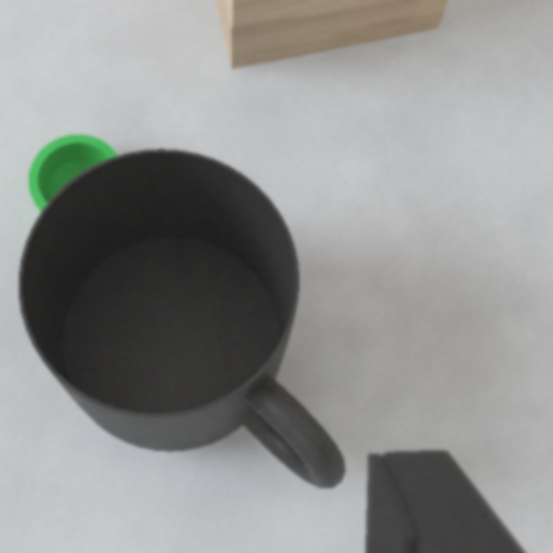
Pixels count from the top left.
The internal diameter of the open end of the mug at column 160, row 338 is 2.8 inches.
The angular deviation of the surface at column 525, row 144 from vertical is 90°.
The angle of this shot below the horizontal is 72°.
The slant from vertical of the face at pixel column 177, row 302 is 90°.
